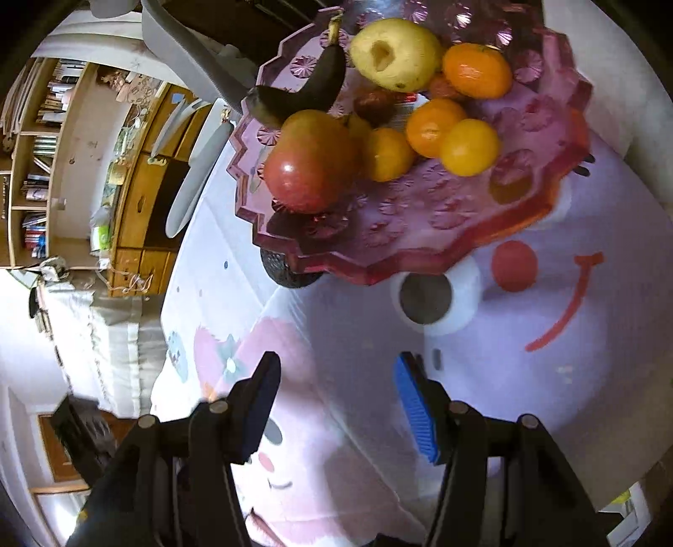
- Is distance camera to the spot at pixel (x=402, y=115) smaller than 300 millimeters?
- yes
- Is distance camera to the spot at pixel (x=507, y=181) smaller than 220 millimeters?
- yes
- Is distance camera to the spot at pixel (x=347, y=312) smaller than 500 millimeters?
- yes
